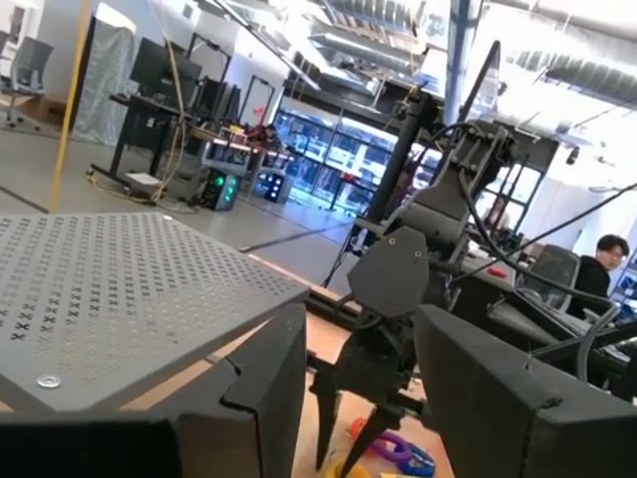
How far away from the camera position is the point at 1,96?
4.338 metres

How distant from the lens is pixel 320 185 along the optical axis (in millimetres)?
5367

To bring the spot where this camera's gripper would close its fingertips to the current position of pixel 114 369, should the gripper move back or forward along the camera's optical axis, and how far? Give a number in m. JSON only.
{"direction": "forward", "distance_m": 0.105}

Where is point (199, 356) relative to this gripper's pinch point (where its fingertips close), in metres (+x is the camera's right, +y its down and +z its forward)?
(-0.087, 0.055, 0.164)

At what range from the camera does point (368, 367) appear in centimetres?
35.7

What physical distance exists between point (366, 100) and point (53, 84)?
11.548ft

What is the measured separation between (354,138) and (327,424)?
5080 mm

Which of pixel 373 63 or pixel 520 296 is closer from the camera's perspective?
pixel 520 296

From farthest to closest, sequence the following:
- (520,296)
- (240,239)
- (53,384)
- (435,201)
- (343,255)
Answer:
(240,239) > (343,255) > (520,296) > (435,201) > (53,384)

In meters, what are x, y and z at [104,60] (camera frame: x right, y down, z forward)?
(-2.237, -1.865, 4.499)

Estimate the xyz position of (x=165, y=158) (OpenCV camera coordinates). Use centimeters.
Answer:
(-162.7, -85.4, 458.8)

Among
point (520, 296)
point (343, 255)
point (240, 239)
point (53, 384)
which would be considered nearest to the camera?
point (53, 384)

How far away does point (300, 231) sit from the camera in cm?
504.7

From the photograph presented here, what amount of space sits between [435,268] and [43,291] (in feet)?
1.032

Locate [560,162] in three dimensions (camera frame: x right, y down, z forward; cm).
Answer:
(269.5, -85.0, 472.8)

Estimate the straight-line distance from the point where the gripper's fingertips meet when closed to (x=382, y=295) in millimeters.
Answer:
241

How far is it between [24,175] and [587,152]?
17.995ft

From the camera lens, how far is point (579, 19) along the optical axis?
3517 millimetres

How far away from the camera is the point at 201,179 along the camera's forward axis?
468.0cm

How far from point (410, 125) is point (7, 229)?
1094 millimetres

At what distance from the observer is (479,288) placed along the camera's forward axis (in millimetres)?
1123

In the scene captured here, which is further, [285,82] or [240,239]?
[285,82]

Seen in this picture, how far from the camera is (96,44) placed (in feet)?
14.576

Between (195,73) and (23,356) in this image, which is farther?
(195,73)

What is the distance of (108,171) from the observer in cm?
424.9

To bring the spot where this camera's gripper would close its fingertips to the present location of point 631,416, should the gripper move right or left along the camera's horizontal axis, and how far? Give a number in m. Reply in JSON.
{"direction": "right", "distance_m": 0.020}

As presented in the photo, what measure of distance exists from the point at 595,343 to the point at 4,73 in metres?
5.341
